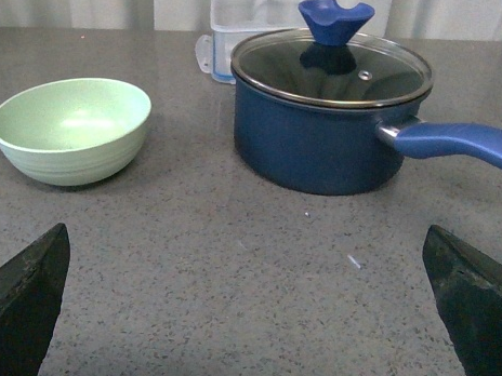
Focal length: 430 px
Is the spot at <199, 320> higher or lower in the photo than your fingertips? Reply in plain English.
In the photo, the spot at <199, 320> appears lower than the fingertips.
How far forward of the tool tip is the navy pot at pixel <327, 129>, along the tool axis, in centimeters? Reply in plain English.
20.0cm more.
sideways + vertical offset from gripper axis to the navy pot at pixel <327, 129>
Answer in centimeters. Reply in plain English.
Go 8.2cm to the right and 8.1cm down.
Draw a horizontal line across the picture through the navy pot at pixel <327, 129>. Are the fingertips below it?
Yes.
